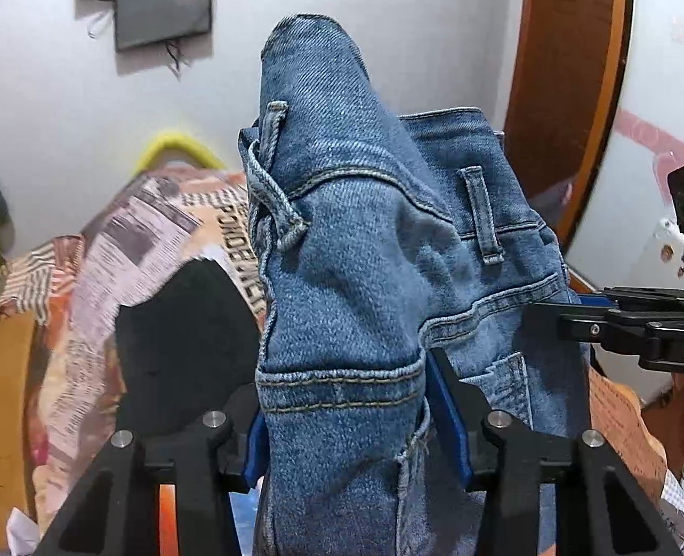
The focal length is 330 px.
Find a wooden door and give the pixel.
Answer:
(564, 63)

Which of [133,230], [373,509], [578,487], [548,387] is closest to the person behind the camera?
[578,487]

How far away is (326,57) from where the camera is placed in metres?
0.09

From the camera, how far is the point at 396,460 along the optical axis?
76mm

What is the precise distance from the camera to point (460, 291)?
12.9 cm

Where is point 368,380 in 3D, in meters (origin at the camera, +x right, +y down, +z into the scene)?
(0.006, 0.024, 0.075)

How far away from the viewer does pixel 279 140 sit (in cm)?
9.0

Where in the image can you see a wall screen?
(165, 5)

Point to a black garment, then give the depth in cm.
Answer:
(186, 335), 37.6 cm

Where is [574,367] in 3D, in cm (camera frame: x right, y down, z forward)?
(12.6, 5.0, 14.1)

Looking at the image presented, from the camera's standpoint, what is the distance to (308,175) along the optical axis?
8.3cm

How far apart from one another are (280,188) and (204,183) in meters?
0.65

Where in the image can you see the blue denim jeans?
(356, 271)

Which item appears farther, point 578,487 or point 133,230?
point 133,230

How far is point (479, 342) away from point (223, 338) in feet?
0.98

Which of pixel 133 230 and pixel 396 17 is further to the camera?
pixel 396 17

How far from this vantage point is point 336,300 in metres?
0.08

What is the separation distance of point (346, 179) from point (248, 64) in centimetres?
144.8

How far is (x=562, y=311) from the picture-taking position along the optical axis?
14.0cm

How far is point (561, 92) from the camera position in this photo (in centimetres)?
145.2

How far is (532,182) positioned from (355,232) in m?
2.32
